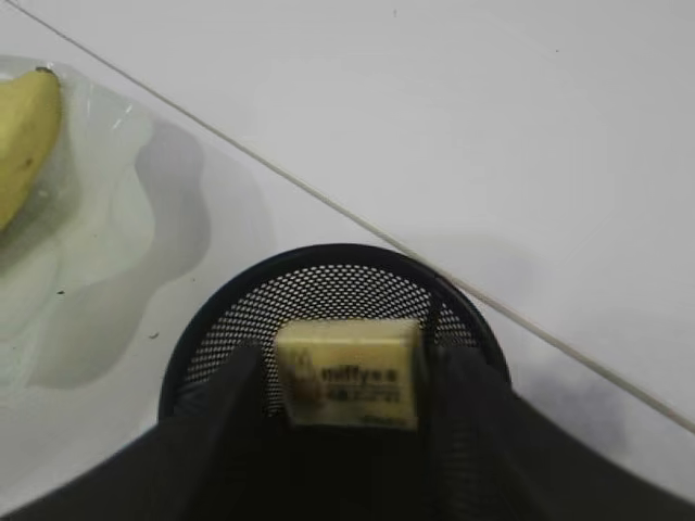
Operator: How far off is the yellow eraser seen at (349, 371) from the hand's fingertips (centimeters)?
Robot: approx. 1.1 centimeters
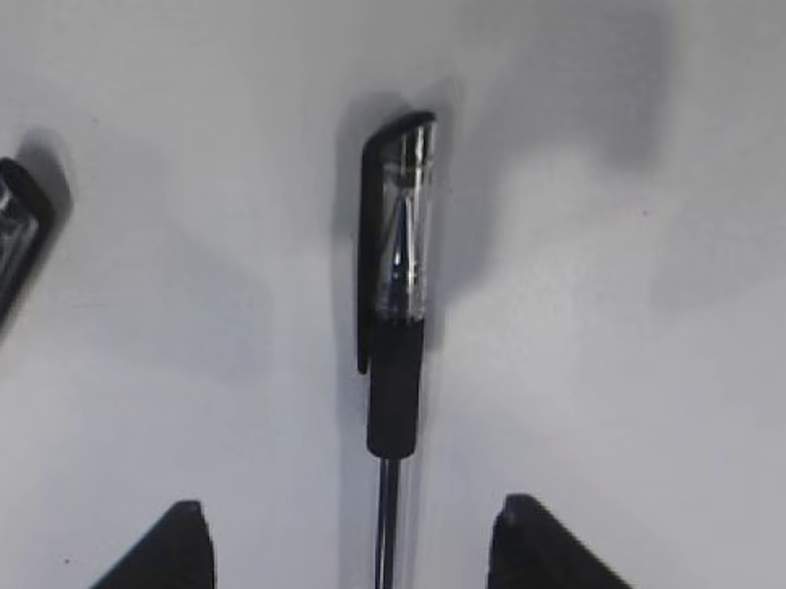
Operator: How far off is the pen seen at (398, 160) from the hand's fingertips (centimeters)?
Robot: approx. 6.3 centimeters
